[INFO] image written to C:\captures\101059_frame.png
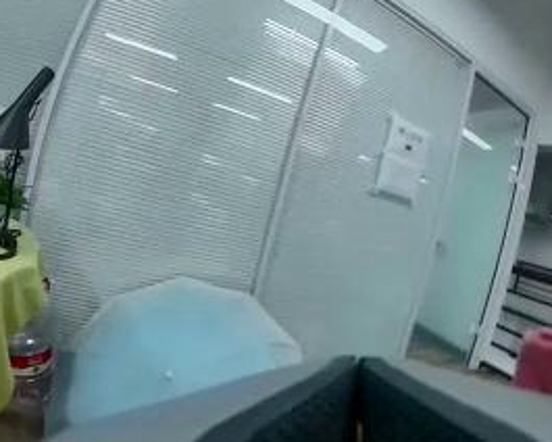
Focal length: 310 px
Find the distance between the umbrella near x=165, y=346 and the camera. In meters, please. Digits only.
1.12
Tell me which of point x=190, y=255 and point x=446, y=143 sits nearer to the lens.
point x=190, y=255
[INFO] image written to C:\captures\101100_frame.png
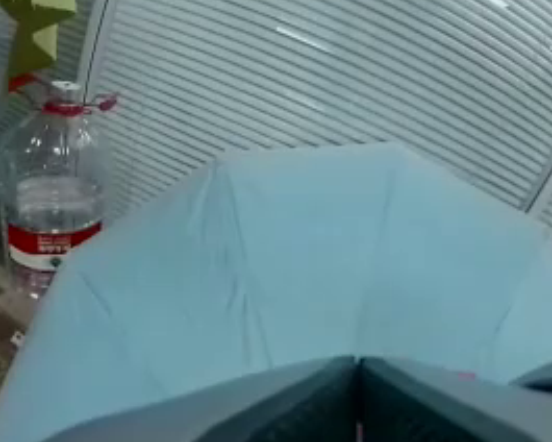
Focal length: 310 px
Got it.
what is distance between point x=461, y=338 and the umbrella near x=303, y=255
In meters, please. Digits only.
0.17
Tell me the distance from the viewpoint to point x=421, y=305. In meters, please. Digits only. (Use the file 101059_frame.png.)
2.29
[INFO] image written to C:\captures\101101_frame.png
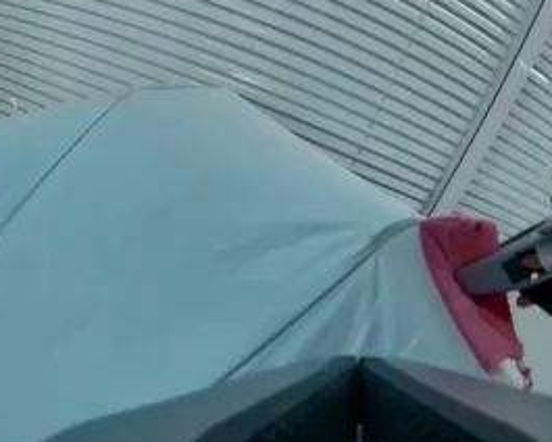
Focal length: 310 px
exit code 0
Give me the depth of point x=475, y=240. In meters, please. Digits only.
0.23
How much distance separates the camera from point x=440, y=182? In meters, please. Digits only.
0.51
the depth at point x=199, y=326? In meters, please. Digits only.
0.15
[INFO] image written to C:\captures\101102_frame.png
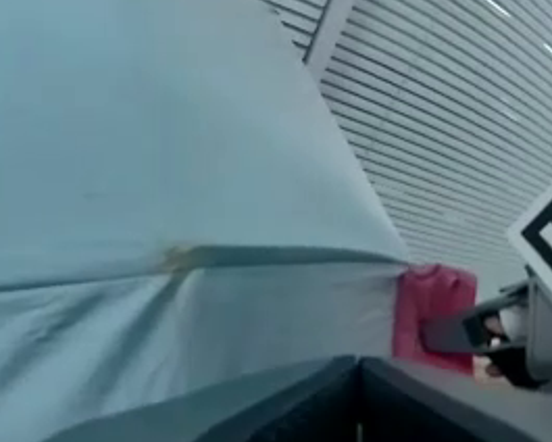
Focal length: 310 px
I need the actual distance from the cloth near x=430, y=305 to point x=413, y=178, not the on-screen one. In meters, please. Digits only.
0.50
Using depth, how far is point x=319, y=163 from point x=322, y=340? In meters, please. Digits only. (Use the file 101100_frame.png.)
0.23
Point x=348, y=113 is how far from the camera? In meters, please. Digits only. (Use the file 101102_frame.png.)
0.58
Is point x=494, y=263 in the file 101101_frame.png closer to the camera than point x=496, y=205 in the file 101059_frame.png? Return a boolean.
true
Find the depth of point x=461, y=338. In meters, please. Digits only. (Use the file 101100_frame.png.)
0.24
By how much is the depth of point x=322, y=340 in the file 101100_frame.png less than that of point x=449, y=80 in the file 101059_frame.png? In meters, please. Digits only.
1.67
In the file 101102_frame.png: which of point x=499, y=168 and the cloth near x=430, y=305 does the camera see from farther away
point x=499, y=168
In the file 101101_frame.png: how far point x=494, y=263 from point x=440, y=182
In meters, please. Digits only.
0.35
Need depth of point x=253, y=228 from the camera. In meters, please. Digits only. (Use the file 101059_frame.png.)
1.70
